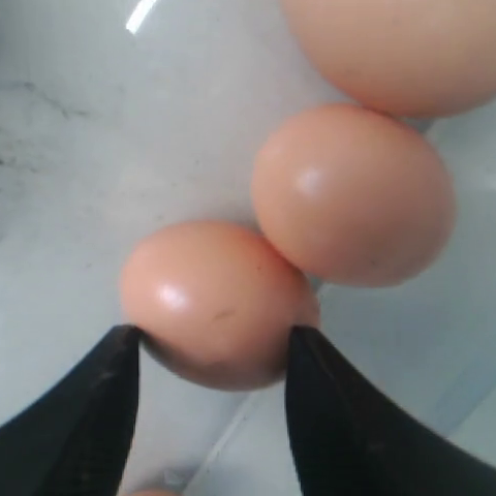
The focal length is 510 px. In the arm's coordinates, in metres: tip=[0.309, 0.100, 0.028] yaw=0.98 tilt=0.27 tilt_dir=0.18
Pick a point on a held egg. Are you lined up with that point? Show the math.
Held egg: pixel (212, 300)
Where the gripper would land: (216, 361)
Offset right in the image ≈ -0.001 m
Offset up in the image ≈ 0.017 m
Image right, in the arm's axes = (cos(yaw), sin(yaw)) = (cos(0.98), sin(0.98)) = (0.557, 0.830)
Image up, in the arm's axes = (-sin(yaw), cos(yaw)) = (-0.830, 0.557)
Move = offset right · image right + offset up · image up = -0.001 · (0.557, 0.830) + 0.017 · (-0.830, 0.557) = (-0.015, 0.009) m
New position = tip + move = (0.309, 0.100) + (-0.015, 0.009) = (0.294, 0.109) m
Distance to move = √((-0.015)² + 0.009²) = 0.017 m
Lined up (within 0.02 m)? 0.017 < 0.02, so yes
